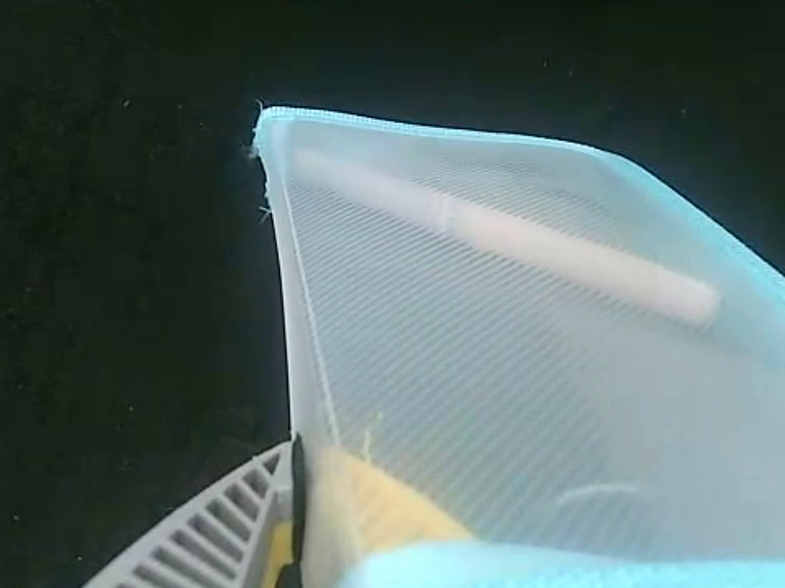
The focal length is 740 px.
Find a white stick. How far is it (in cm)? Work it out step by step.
Location: (528, 243)
Opposite edges: (299, 167), (718, 309)
Size in the image = √((718 − 299)² + (309 − 167)²) = 442 px
Actual size ≈ 15.4 cm
Distance = focal length × actual size ÷ size in the image = 740 × 15.4 ÷ 442 = 25.8 cm
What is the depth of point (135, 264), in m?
0.270
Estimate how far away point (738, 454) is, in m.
0.204
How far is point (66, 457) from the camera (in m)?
0.249
